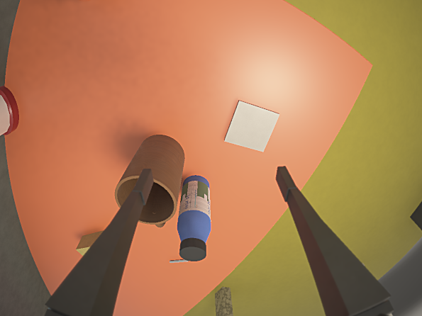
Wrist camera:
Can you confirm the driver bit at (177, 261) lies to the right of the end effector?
No.
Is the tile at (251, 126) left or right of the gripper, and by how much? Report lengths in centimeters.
5.1 centimeters to the right.
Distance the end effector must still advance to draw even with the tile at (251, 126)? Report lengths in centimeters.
~15.4 centimeters.
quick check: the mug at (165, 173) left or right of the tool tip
Left.
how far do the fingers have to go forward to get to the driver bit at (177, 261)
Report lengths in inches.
~5.7 inches.
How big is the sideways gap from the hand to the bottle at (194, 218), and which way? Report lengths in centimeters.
2.4 centimeters to the left.
